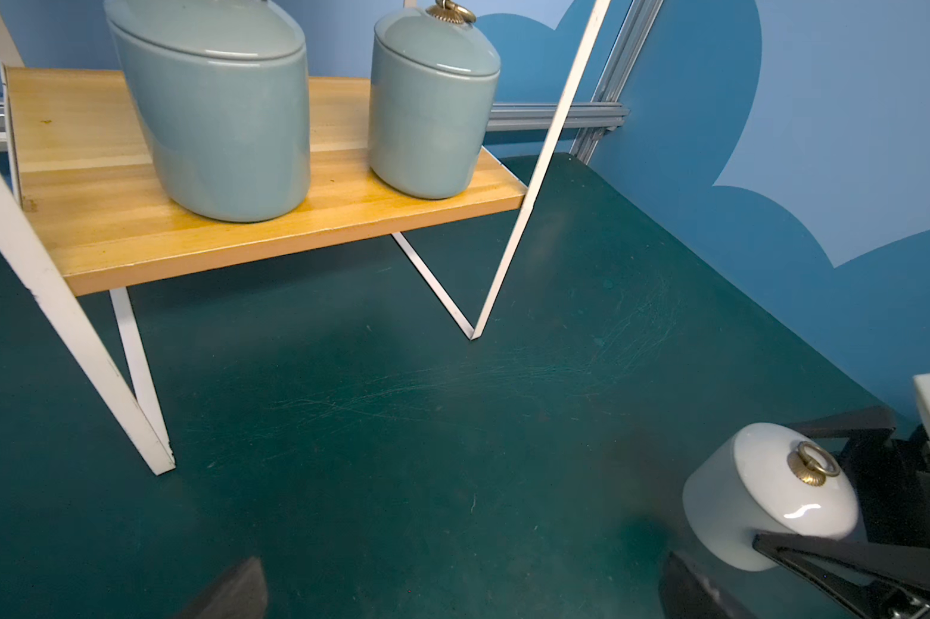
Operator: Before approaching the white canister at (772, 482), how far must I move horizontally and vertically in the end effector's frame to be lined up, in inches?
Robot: 7.9 in right, then 4.2 in down
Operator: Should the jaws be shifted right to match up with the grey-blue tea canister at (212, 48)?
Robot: No
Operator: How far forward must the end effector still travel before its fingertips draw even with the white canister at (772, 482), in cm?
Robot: 12.7 cm
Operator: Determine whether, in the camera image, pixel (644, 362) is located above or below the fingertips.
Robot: Above
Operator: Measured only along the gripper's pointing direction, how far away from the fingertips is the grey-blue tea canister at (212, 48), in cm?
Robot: 12.2 cm
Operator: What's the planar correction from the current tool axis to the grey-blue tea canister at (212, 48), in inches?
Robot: 3.8 in left, then 4.4 in up
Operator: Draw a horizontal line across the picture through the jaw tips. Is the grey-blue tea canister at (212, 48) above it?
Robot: Yes
